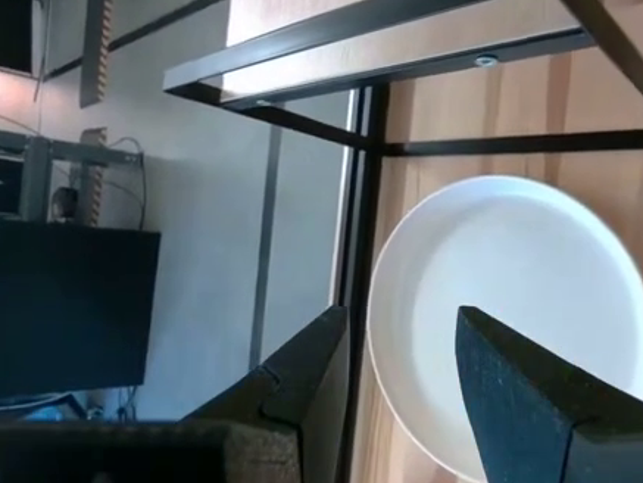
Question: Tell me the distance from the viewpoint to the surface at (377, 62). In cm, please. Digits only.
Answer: 18.3

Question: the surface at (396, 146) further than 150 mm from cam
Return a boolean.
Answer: True

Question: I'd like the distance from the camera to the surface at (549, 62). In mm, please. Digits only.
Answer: 280

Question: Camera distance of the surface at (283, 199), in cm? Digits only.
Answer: 189.9

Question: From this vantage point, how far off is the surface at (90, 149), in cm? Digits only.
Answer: 287.0

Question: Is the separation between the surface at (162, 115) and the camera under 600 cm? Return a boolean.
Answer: True

